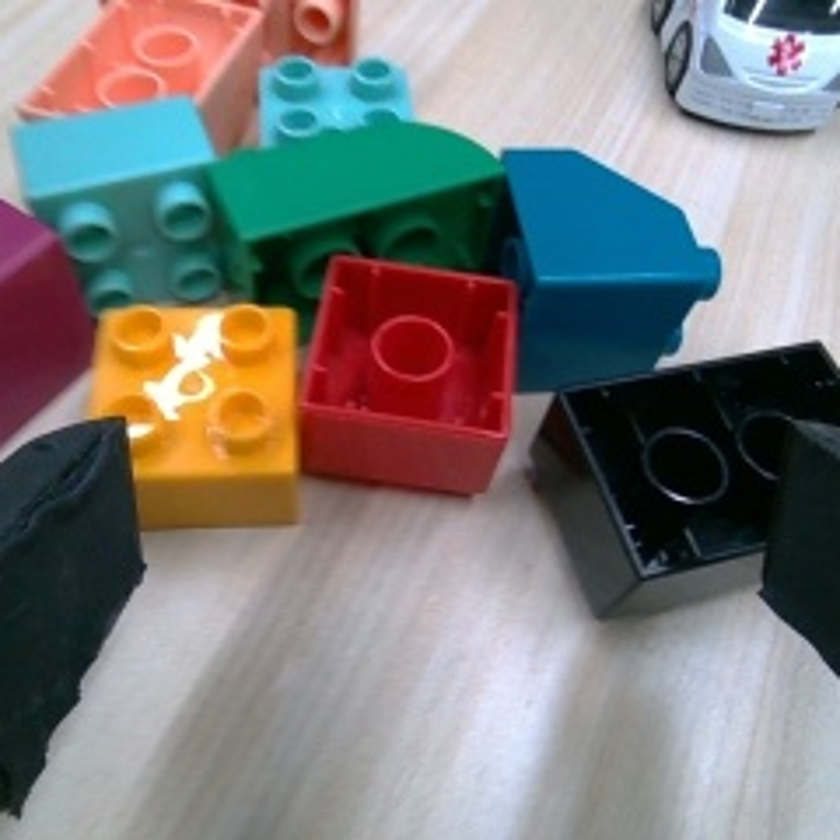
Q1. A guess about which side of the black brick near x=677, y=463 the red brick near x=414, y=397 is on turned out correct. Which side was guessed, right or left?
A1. left

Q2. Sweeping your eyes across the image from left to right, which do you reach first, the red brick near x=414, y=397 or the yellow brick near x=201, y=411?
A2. the yellow brick

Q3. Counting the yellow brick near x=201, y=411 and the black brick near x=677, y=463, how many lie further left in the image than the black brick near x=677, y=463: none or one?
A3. one

